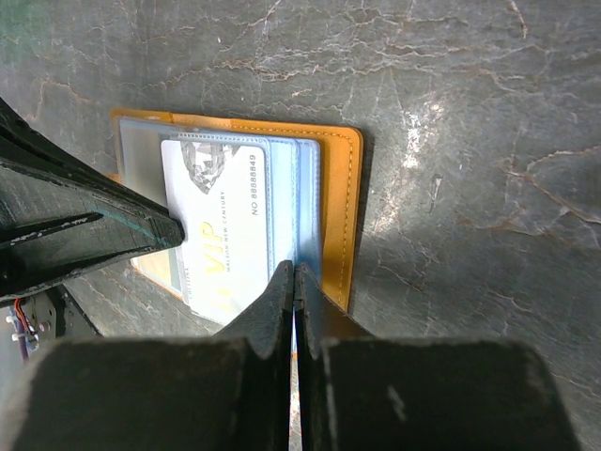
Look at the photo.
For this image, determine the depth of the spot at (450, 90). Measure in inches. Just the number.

4.4

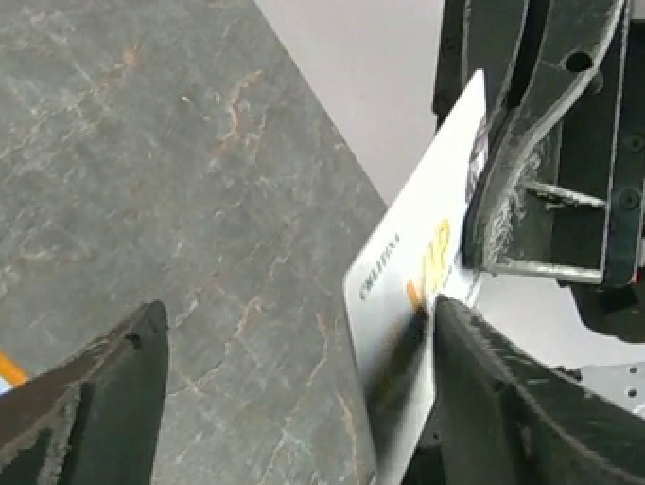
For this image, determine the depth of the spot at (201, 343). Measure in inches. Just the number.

19.0

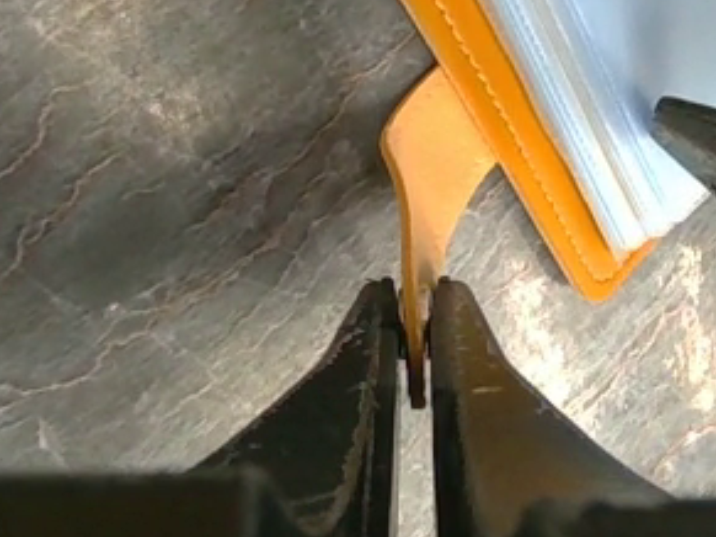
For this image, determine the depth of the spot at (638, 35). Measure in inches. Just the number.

6.3

